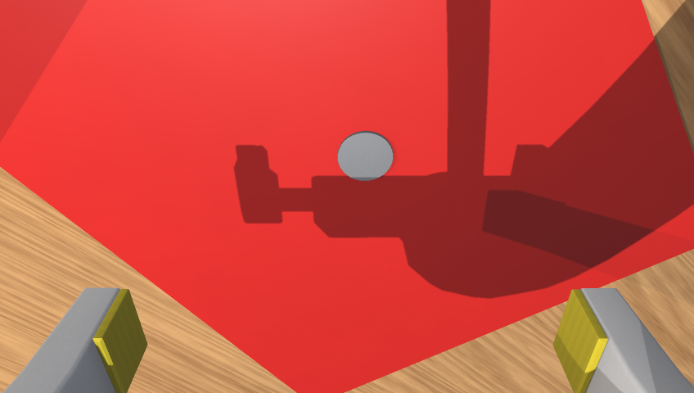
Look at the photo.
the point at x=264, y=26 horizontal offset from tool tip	3 cm left
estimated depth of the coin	22 cm
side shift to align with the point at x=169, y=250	10 cm left
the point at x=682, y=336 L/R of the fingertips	right
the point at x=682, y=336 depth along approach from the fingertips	12 cm
